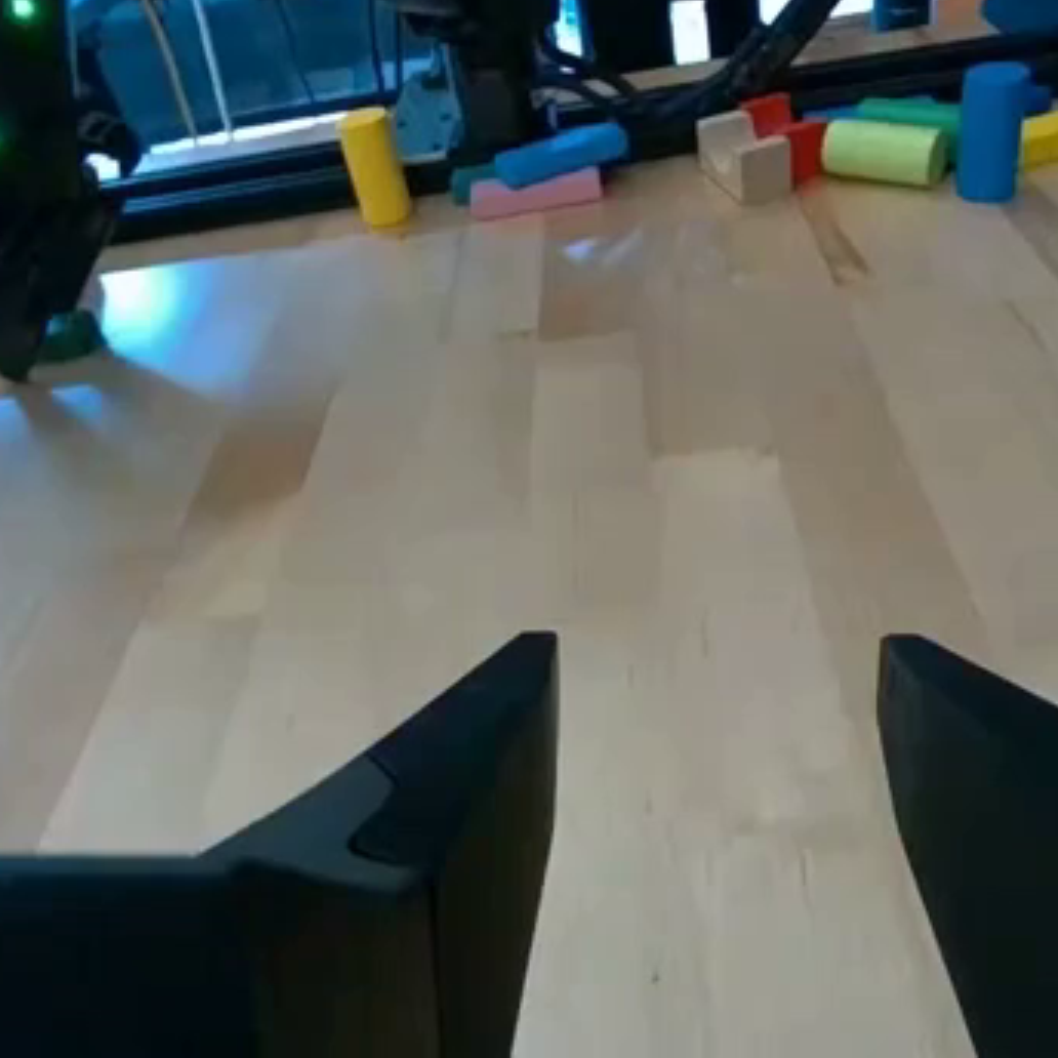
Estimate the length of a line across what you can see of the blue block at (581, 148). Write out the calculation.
Physical size: about 7.6 cm
Opposite edges: (500, 172), (627, 135)
Size in the image = sqrt((627 - 500)^2 + (172 - 135)^2) = 132 px
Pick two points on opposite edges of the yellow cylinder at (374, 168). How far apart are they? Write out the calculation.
Physical size: about 6.3 cm
Opposite edges: (360, 112), (389, 225)
Size in the image = sqrt((389 - 360)^2 + (225 - 112)^2) = 117 px
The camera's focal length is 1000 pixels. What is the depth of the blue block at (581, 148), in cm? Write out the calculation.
Depth = focal length * physical size / size in the image = 1000 * 7.6 / 132 = 57.6 cm
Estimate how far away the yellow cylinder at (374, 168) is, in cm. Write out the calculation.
Depth = focal length * physical size / size in the image = 1000 * 6.3 / 117 = 53.8 cm
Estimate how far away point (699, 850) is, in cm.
25.1
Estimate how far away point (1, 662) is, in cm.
34.2
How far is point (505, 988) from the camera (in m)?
0.082
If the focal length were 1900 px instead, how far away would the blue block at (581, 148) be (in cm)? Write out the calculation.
Depth = focal length * physical size / size in the image = 1900 * 7.6 / 132 = 109.4 cm
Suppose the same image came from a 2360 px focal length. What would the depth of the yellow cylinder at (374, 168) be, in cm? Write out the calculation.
Depth = focal length * physical size / size in the image = 2360 * 6.3 / 117 = 127.1 cm
